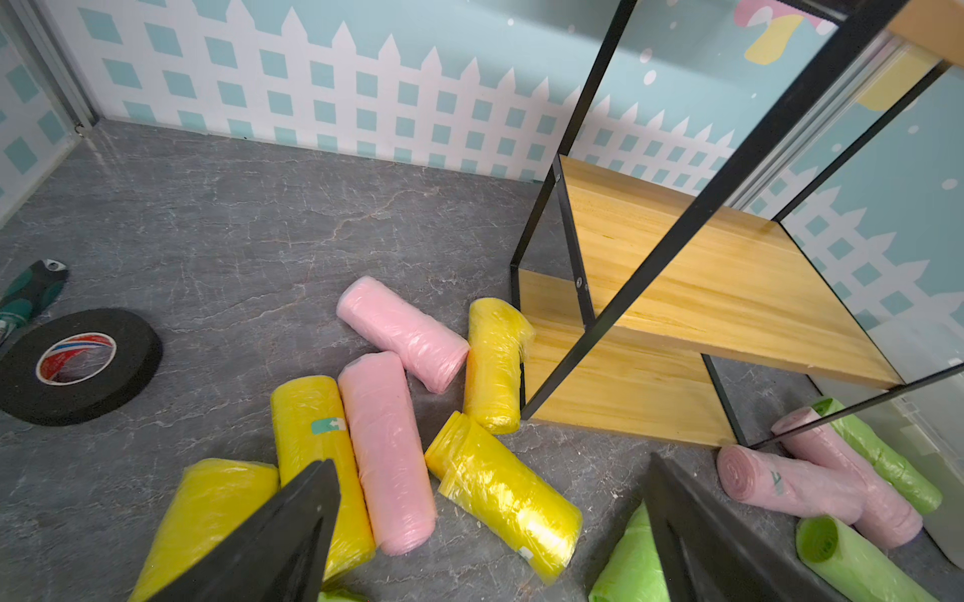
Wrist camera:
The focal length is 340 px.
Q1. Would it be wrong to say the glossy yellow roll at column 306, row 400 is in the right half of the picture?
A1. Yes.

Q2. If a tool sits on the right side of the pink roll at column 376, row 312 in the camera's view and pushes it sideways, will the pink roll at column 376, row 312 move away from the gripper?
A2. Yes.

